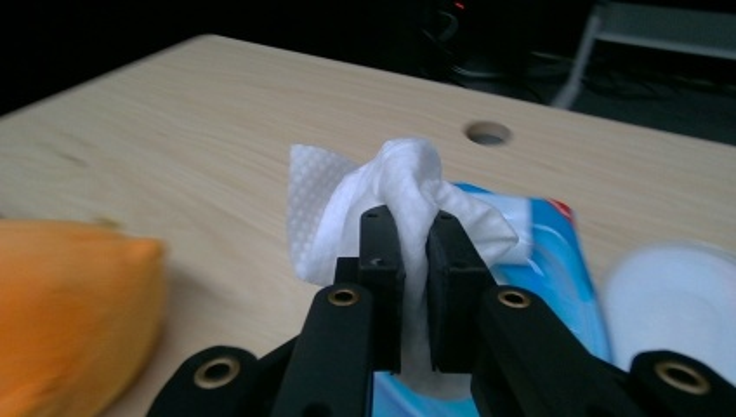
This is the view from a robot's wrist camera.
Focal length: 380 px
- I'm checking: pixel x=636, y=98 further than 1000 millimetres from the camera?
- Yes
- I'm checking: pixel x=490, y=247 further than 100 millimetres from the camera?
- Yes
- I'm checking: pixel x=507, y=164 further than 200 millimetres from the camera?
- Yes
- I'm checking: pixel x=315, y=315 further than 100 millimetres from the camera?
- No
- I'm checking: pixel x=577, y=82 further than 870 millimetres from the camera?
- Yes
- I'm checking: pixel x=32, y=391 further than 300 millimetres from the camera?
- No
